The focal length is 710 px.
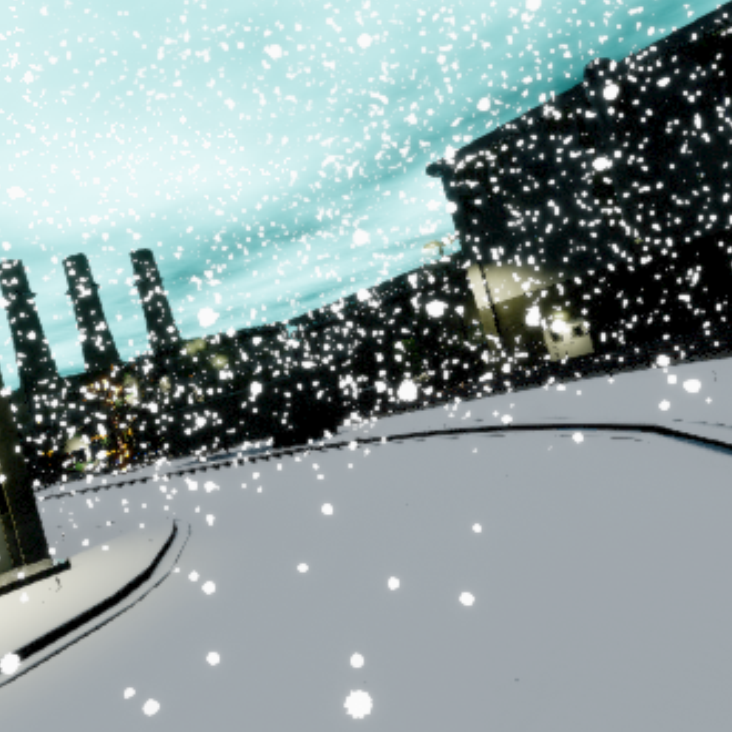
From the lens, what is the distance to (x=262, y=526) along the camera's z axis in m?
17.4

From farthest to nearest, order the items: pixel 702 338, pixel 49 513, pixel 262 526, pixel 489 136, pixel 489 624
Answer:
pixel 489 136 > pixel 49 513 > pixel 702 338 > pixel 262 526 > pixel 489 624

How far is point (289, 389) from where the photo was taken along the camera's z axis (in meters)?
36.3

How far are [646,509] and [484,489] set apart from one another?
4.63m

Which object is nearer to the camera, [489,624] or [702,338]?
[489,624]

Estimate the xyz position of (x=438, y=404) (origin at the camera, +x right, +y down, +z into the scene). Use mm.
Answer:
(3706, 2207, 39624)

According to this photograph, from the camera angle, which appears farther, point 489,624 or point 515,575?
point 515,575

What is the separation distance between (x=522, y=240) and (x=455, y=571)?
41379 mm

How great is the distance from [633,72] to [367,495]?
34.6 metres

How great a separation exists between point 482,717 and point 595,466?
30.8 ft

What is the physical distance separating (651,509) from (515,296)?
40196 millimetres

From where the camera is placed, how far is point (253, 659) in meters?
8.56

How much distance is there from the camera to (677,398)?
1908 cm

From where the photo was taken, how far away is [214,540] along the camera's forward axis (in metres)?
17.3

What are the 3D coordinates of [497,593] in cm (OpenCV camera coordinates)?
(156, 280, 891)

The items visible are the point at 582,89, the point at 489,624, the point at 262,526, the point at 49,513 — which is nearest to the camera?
the point at 489,624

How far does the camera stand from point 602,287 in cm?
4612

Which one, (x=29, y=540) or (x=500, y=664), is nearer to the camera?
(x=500, y=664)

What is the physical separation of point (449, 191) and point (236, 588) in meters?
43.2

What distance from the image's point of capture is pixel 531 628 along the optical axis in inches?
300

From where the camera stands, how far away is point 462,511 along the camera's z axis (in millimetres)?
13713

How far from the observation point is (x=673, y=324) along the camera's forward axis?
43800 millimetres

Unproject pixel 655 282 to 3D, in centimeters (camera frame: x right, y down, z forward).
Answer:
(1654, -476, 4402)
